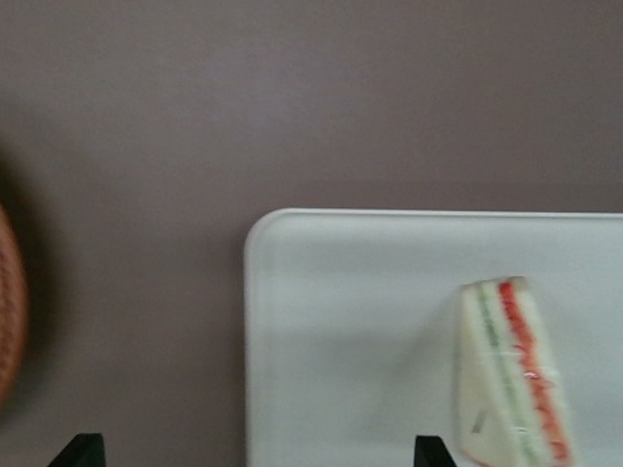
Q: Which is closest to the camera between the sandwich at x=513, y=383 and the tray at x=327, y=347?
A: The sandwich.
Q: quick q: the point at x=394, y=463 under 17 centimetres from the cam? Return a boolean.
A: False
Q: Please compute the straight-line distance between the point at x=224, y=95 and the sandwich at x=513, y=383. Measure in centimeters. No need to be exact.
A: Roughly 28 centimetres.
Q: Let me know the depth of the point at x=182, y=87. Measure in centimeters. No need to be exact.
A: Roughly 38 centimetres.
